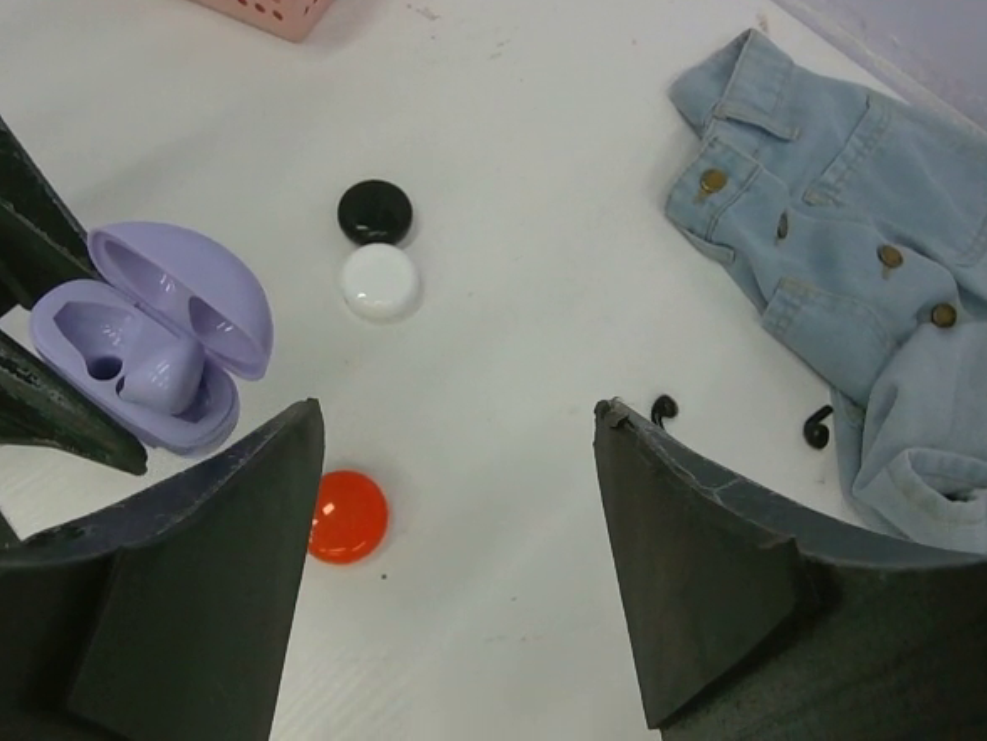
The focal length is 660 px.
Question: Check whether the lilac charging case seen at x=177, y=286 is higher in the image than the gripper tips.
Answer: yes

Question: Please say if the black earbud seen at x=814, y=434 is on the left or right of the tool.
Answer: right

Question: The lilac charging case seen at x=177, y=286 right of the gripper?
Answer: no

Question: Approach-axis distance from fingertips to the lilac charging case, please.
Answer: 1.6 centimeters

